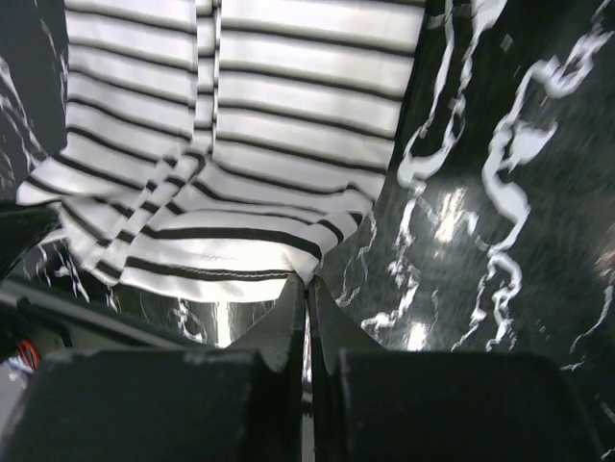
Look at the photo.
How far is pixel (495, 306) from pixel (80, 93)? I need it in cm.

28.0cm.

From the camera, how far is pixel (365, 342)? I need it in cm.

8.3cm.

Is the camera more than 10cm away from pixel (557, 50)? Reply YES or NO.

YES.

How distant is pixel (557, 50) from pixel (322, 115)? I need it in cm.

10.3cm.

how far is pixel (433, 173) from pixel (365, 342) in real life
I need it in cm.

12.7cm.

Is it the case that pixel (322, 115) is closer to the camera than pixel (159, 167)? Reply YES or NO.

YES.

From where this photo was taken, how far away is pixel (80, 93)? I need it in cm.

23.4cm.

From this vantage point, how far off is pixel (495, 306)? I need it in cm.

20.7cm.

